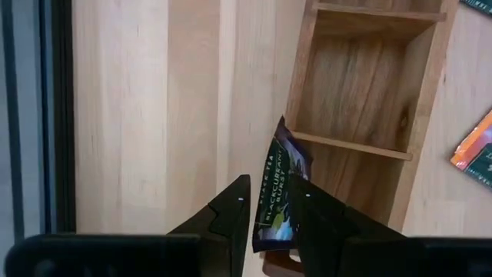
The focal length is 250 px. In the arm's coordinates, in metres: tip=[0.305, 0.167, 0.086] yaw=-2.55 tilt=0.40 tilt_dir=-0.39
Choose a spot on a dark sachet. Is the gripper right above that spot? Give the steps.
Dark sachet: at (289, 161)
Where the gripper would land: (279, 173)
Offset right in the image ≈ 0.006 m
Offset up in the image ≈ 0.007 m
Image right, in the arm's axes = (cos(yaw), sin(yaw)) = (cos(-2.55), sin(-2.55)) = (-0.830, -0.558)
Image up, in the arm's axes = (-sin(yaw), cos(yaw)) = (0.558, -0.830)
Move = offset right × image right + offset up × image up = 0.006 × (-0.830, -0.558) + 0.007 × (0.558, -0.830) = (-0.001, -0.009) m
Goal = tip + move = (0.305, 0.167) + (-0.001, -0.009) = (0.304, 0.158) m
Distance to move = √((-0.001)² + (-0.009)²) = 0.009 m
Lined up (within 0.02 m)? 0.009 < 0.02, so yes
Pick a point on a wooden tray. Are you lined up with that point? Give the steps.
Wooden tray: at (373, 45)
Where the gripper would land: (279, 173)
Offset right in the image ≈ 0.062 m
Offset up in the image ≈ 0.086 m
Image right, in the arm's axes = (cos(yaw), sin(yaw)) = (cos(-2.55), sin(-2.55)) = (-0.830, -0.558)
Image up, in the arm's axes = (-sin(yaw), cos(yaw)) = (0.558, -0.830)
Move = offset right × image right + offset up × image up = 0.062 × (-0.830, -0.558) + 0.086 × (0.558, -0.830) = (-0.003, -0.106) m
Goal = tip + move = (0.305, 0.167) + (-0.003, -0.106) = (0.302, 0.061) m
Distance to move = √((-0.003)² + (-0.106)²) = 0.106 m
Lined up (within 0.02 m)? 0.106 ≥ 0.02, so no
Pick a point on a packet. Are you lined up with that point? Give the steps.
Packet: at (472, 158)
Where the gripper would land: (279, 173)
Offset right in the image ≈ 0.128 m
Offset up in the image ≈ 0.006 m
Image right, in the arm's axes = (cos(yaw), sin(yaw)) = (cos(-2.55), sin(-2.55)) = (-0.830, -0.558)
Image up, in the arm's axes = (-sin(yaw), cos(yaw)) = (0.558, -0.830)
Move = offset right × image right + offset up × image up = 0.128 × (-0.830, -0.558) + 0.006 × (0.558, -0.830) = (-0.103, -0.076) m
Goal = tip + move = (0.305, 0.167) + (-0.103, -0.076) = (0.202, 0.091) m
Distance to move = √((-0.103)² + (-0.076)²) = 0.128 m
Lined up (within 0.02 m)? 0.128 ≥ 0.02, so no
